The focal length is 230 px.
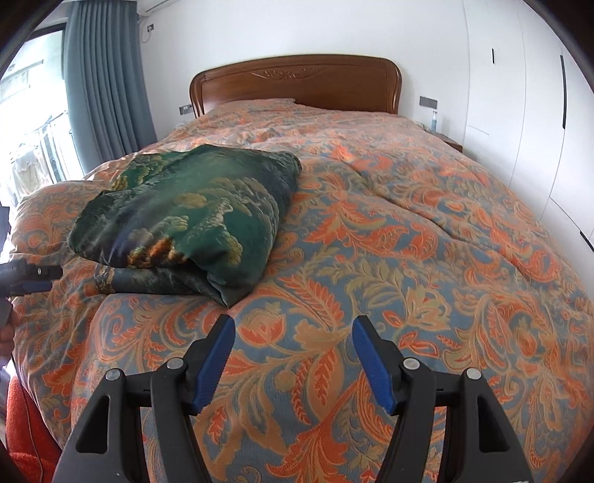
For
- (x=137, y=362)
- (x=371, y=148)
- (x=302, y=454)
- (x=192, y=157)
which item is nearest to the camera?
(x=302, y=454)

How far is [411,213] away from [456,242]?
9.1 cm

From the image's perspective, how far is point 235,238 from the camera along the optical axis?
213 millimetres

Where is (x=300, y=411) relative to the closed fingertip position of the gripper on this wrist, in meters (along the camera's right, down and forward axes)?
(0.005, 0.076, 0.011)

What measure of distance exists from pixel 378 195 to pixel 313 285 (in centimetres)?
28.9

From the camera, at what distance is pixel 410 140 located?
2.327 ft

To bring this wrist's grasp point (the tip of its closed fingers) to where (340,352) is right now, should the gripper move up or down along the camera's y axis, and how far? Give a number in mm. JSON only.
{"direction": "down", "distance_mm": 40}

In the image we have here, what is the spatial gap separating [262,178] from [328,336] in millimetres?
225

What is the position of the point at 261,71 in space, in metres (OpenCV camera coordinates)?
(-0.253, -1.506, 1.403)

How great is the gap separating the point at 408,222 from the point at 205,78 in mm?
2127

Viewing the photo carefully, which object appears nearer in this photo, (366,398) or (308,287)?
(366,398)

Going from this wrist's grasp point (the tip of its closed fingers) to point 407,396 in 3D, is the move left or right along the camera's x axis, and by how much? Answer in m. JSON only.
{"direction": "right", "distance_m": 0.036}

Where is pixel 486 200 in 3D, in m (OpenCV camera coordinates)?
(0.415, -0.122, 0.351)

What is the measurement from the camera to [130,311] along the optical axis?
21.1 centimetres

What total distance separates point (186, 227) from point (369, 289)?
7.44 inches

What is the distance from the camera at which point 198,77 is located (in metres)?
1.456

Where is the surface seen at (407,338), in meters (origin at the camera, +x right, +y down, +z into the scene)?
(0.099, 0.071, 0.173)

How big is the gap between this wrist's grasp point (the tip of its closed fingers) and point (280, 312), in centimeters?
7.9

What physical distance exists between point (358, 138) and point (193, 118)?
1.870 metres

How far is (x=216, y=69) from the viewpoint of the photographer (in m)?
1.419

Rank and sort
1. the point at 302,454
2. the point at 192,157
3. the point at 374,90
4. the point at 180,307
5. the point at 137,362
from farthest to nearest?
the point at 374,90 → the point at 192,157 → the point at 180,307 → the point at 137,362 → the point at 302,454

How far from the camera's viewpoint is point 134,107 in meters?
1.535

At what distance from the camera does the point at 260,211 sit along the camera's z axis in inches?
10.28

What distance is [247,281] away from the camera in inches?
8.92

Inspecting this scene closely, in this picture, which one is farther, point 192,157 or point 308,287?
point 192,157

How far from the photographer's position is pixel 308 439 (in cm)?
12.5

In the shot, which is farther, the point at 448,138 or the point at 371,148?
the point at 448,138
